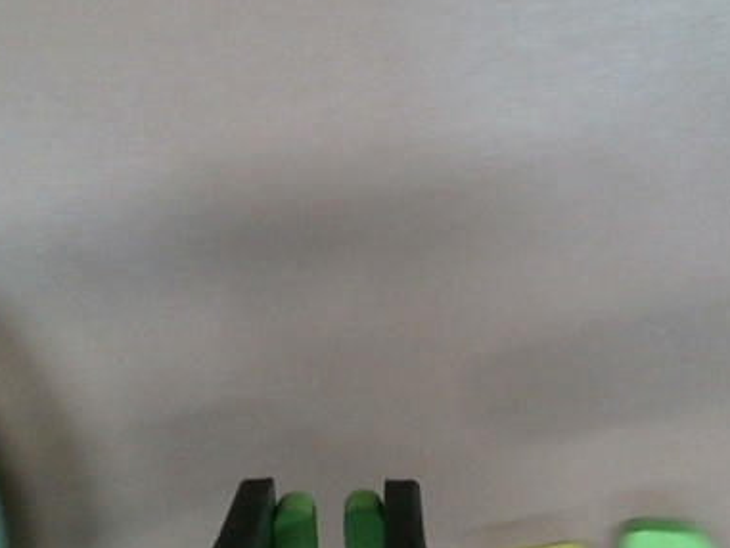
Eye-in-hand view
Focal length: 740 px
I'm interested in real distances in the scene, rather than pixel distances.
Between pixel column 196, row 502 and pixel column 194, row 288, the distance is 71 mm.
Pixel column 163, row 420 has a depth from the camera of 236 mm.
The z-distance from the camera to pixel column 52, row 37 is 215 mm.
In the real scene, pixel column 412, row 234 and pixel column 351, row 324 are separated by 33 mm, point to point.
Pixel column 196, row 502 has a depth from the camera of 240 mm.
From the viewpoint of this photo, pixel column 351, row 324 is 222 mm away.
